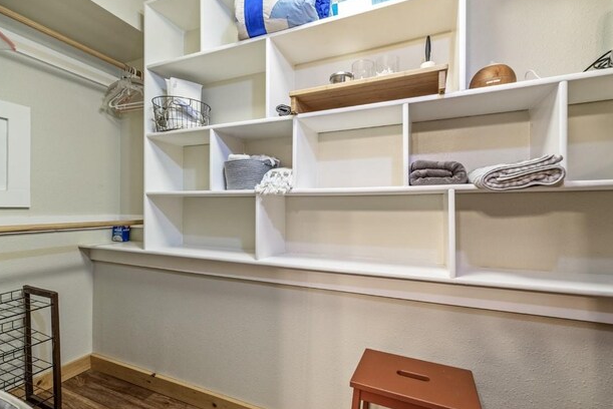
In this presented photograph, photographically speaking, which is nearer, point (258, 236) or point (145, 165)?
point (258, 236)

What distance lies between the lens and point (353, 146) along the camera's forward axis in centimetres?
136

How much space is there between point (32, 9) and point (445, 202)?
224 centimetres

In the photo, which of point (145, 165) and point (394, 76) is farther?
point (145, 165)

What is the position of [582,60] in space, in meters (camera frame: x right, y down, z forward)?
(1.02, -0.53, 1.02)

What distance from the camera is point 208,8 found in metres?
1.42

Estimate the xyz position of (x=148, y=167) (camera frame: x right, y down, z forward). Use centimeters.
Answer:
(-88, -20, 156)

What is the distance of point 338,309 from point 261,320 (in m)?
0.41

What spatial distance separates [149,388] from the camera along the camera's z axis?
1.61m

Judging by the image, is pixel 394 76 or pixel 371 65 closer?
pixel 394 76

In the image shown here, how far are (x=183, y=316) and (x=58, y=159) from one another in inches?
47.3

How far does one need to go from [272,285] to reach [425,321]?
0.68m

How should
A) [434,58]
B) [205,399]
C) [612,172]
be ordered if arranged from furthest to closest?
[205,399] → [434,58] → [612,172]

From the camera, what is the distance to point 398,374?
910 millimetres

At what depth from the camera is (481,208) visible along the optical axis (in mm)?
1125

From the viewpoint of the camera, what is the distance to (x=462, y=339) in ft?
3.35

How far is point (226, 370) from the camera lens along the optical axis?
1.43 m

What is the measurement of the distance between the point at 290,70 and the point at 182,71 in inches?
24.7

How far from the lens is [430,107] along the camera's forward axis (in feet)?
3.50

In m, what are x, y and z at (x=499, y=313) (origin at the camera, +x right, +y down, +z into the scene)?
(0.68, 0.39, 0.97)

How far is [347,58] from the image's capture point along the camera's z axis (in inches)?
54.3

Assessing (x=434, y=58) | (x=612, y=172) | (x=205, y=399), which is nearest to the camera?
(x=612, y=172)

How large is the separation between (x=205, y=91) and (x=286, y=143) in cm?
68
